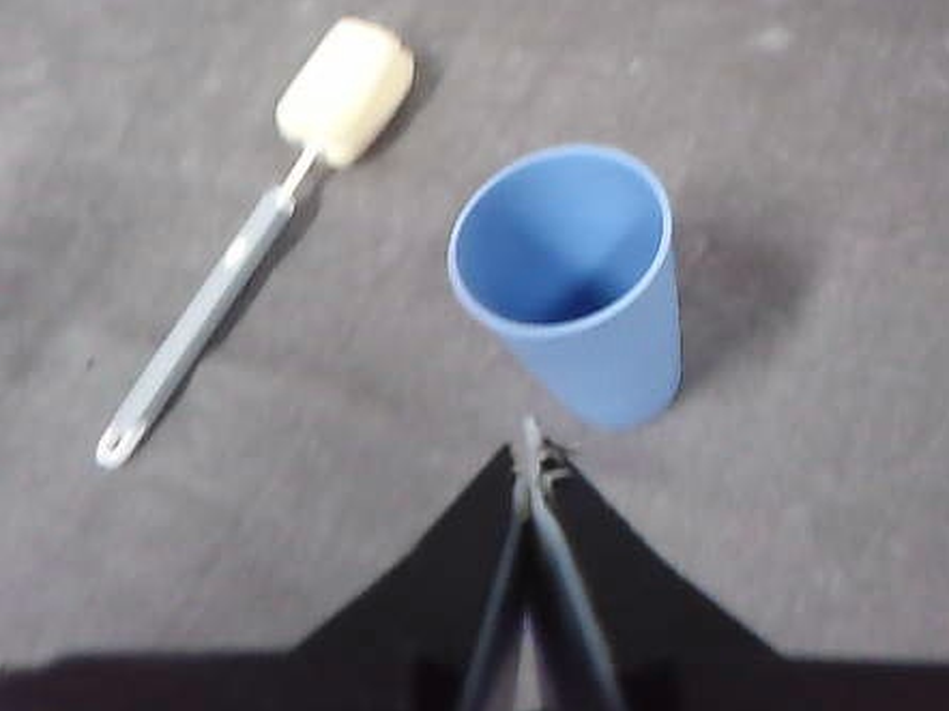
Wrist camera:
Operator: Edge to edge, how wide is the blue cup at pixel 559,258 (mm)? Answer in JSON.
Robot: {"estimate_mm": 77}
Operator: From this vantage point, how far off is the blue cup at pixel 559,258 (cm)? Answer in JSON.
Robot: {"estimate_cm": 40.8}
